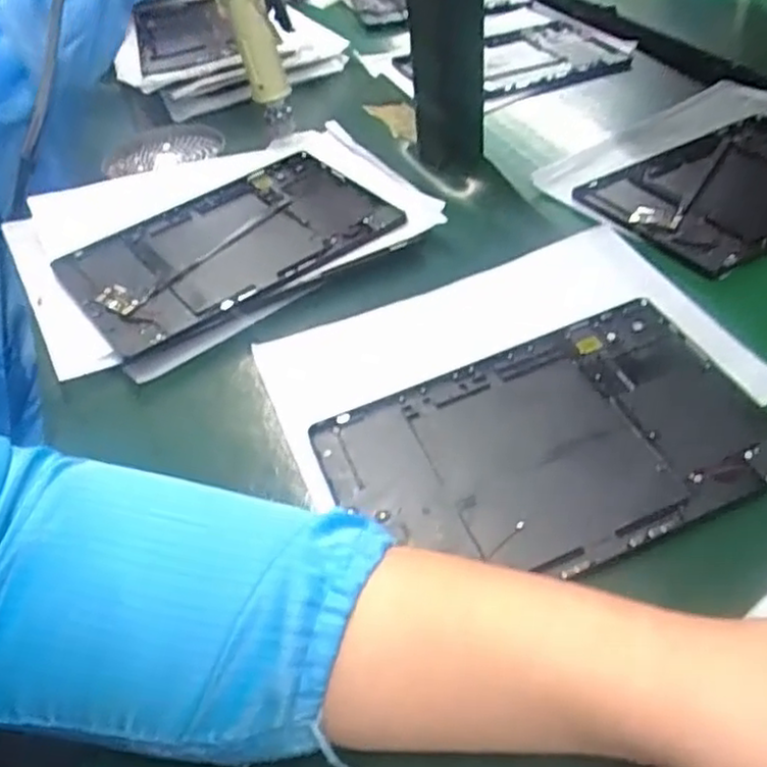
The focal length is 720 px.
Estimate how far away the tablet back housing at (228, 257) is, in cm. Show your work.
Edges: (90, 321), (371, 191)
Real size ≈ 23.9 cm
Size in pixels = √((371 - 90)² + (321 - 191)²) = 310 px
Depth = focal length · real size / size in pixels = 720 · 23.9 / 310 = 55.5 cm
